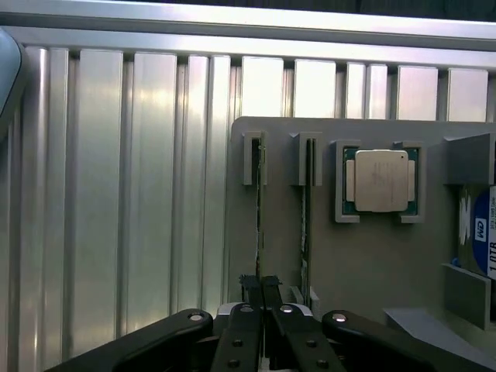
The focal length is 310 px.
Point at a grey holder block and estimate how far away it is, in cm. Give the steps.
Position in the image: (470, 154)
Endpoints: (470, 136), (470, 184)
Size in the image = 184 - 136 = 48 px
Physical size ~ 3.2 cm
Distance = focal length * physical size / size in the image = 310 * 3.2 / 48 = 20.7 cm
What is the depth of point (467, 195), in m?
0.21
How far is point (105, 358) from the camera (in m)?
0.08
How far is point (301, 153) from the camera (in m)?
0.20
